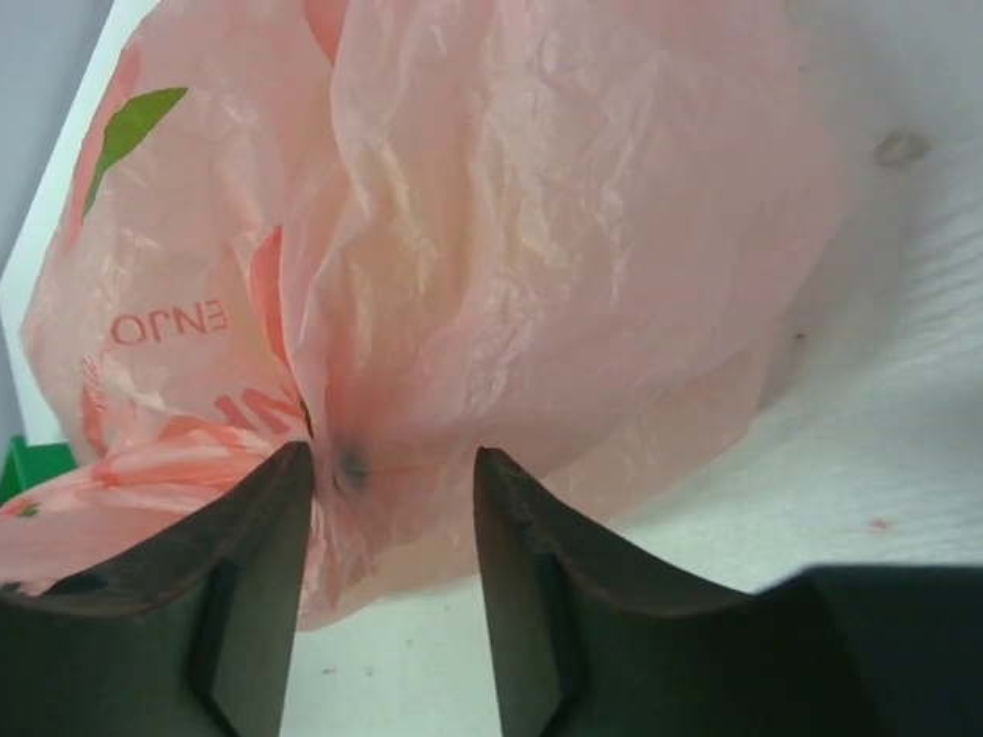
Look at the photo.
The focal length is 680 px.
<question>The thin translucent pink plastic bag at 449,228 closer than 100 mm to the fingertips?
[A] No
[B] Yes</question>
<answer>B</answer>
